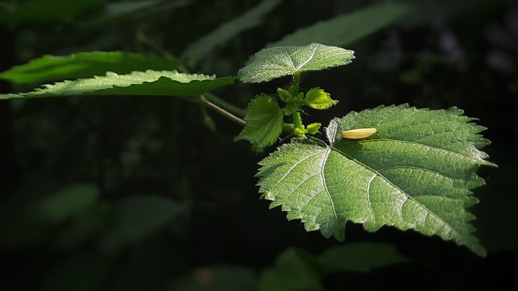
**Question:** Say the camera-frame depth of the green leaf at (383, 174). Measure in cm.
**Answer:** Around 23.7cm.

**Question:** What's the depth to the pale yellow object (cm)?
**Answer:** Roughly 25.4cm from the viewpoint.

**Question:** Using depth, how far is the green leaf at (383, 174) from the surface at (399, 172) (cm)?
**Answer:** About 0.5cm apart.

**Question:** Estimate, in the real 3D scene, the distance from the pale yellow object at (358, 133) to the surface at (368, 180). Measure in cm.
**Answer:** About 2.3cm.

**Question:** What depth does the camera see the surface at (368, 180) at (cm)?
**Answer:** The depth is 23.6cm.

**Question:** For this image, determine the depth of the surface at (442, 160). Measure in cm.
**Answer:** 23.5cm.

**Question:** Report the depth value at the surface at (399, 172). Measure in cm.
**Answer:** I'd say 23.6cm.

